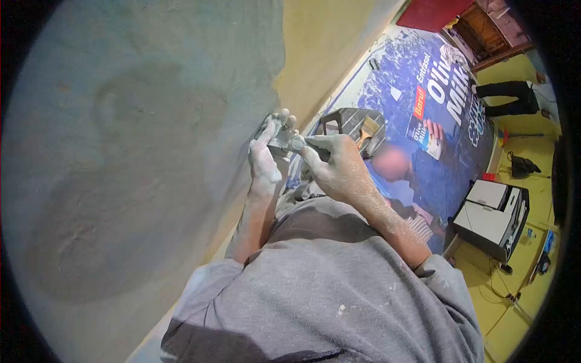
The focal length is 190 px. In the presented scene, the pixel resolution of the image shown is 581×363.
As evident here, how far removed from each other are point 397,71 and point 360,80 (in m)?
0.44

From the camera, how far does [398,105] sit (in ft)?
4.13

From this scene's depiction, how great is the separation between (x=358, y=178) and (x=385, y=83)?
1.54 m

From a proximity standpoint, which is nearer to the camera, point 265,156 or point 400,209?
point 265,156

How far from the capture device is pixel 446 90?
117.7 centimetres

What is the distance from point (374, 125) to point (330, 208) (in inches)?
28.64

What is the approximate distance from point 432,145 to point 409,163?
14.51 inches

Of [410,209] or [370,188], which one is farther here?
[410,209]

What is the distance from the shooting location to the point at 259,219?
33.7 cm

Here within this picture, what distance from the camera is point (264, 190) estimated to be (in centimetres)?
32.4

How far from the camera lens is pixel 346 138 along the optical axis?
224 mm

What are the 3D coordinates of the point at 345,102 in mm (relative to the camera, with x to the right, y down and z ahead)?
(479, -622, 1288)

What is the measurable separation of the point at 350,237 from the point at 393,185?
133.8 centimetres

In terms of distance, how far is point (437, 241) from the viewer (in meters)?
1.39

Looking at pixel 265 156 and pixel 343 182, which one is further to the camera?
pixel 265 156

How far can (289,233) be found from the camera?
0.33 meters

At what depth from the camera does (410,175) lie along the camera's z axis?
1.30 m

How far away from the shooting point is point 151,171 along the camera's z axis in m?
0.14

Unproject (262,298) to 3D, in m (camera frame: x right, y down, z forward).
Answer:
(-0.023, 0.125, 0.173)

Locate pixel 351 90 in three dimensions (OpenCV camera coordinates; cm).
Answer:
(53.2, -72.9, 126.7)

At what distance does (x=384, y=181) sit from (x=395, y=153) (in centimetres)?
24.7

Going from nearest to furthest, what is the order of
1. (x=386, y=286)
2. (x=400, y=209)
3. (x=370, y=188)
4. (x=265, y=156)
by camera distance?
(x=386, y=286), (x=370, y=188), (x=265, y=156), (x=400, y=209)

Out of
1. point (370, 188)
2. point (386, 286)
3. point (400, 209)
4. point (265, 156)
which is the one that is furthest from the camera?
point (400, 209)
